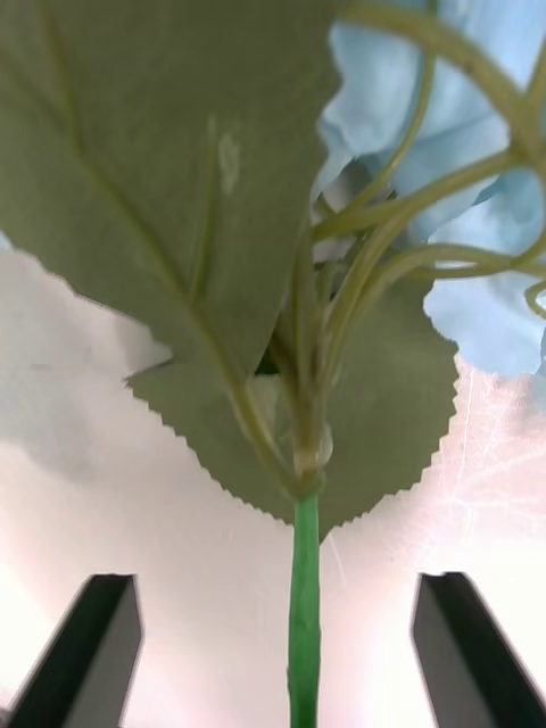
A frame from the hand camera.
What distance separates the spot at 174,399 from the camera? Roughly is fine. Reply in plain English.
Its depth is about 0.14 meters.
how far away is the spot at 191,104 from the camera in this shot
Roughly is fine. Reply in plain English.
Its depth is about 0.07 meters.
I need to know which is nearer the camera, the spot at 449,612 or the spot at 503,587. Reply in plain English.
The spot at 449,612, by the look of it.
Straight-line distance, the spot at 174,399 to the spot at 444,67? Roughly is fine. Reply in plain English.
0.11 meters
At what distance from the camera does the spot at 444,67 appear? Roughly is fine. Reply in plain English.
I'd say 0.07 meters.
